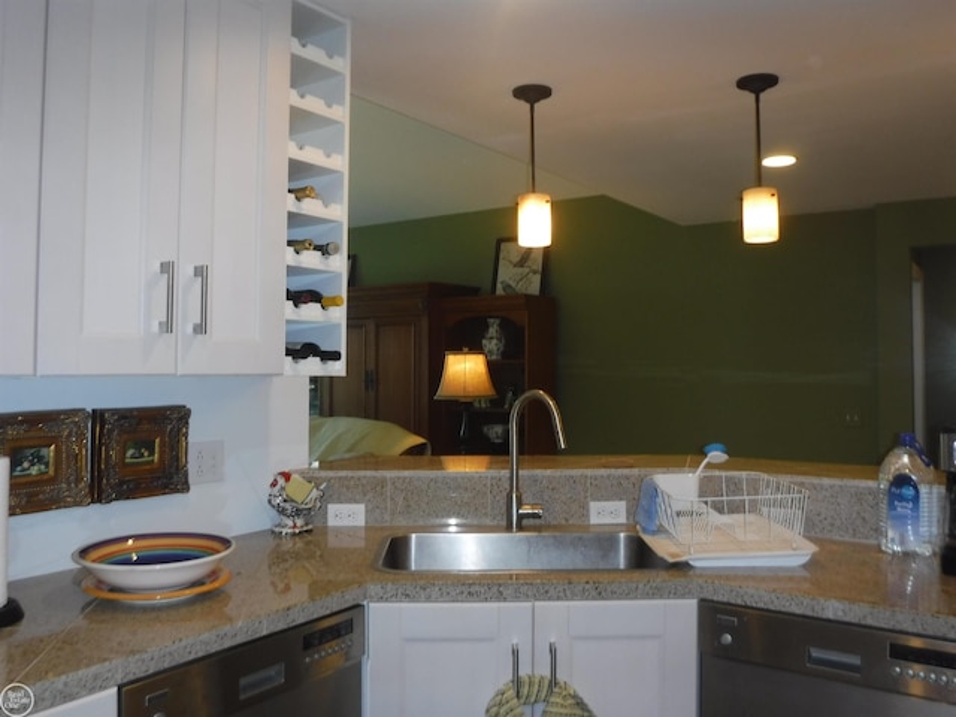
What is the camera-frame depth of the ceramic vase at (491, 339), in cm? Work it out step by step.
Edge pixels: (493, 317), (493, 360)
True size across the line of sight: about 30.6 cm
Apparent size = 360 - 317 = 43 px
Focal length: about 790 px
Distance from the camera = focal length * true size / apparent size = 790 * 30.6 / 43 = 562.2 cm
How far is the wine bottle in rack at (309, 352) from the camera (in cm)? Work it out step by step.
Edge pixels: (285, 351), (340, 352)
True size across the line of sight: about 14.3 cm
Apparent size = sqrt((340 - 285)^2 + (352 - 351)^2) = 55 px
Distance from the camera = focal length * true size / apparent size = 790 * 14.3 / 55 = 205.4 cm
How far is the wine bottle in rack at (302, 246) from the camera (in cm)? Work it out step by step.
Edge pixels: (286, 245), (314, 244)
True size across the line of sight: about 7.1 cm
Apparent size = sqrt((314 - 286)^2 + (245 - 244)^2) = 28 px
Distance from the camera = focal length * true size / apparent size = 790 * 7.1 / 28 = 200.3 cm
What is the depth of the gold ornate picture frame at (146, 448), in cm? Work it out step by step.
Edge pixels: (91, 454), (188, 454)
True size across the line of sight: about 22.6 cm
Apparent size = 188 - 91 = 97 px
Distance from the camera = focal length * true size / apparent size = 790 * 22.6 / 97 = 184.1 cm
